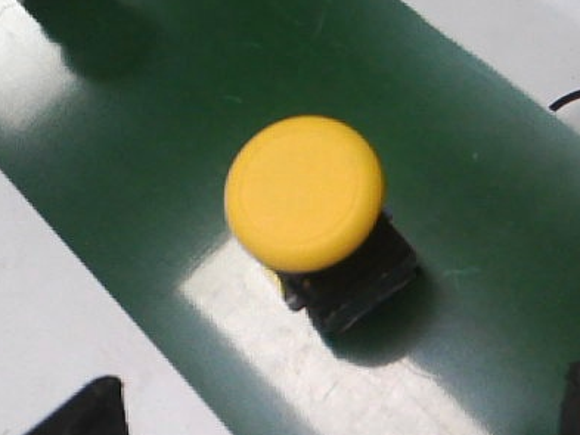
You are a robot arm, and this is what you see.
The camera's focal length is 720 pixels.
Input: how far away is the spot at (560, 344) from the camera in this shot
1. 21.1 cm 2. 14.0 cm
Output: 1
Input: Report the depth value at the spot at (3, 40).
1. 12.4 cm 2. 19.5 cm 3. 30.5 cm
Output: 3
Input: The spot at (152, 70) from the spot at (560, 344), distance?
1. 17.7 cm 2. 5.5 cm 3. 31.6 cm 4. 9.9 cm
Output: 1
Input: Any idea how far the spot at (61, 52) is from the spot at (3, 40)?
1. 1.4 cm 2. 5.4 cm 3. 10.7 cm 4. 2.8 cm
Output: 4
